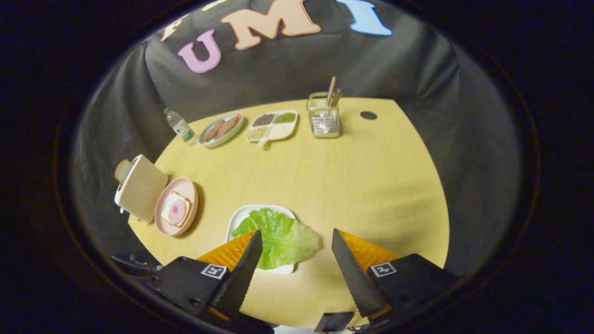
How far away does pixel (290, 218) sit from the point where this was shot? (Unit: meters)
About 0.259 m from the camera.
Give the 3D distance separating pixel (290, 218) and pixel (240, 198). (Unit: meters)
Looks like 0.141 m.
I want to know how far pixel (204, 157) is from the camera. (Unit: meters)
Its depth is about 0.462 m.
